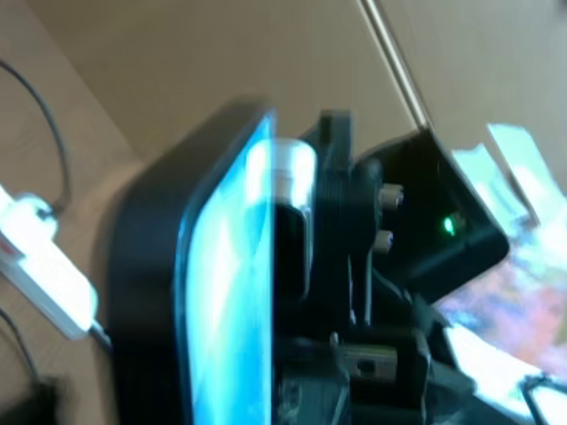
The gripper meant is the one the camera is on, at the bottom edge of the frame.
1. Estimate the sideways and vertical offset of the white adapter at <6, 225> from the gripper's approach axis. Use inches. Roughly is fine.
Go 9 inches left and 5 inches down.
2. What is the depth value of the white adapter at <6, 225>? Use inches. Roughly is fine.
Around 18 inches.
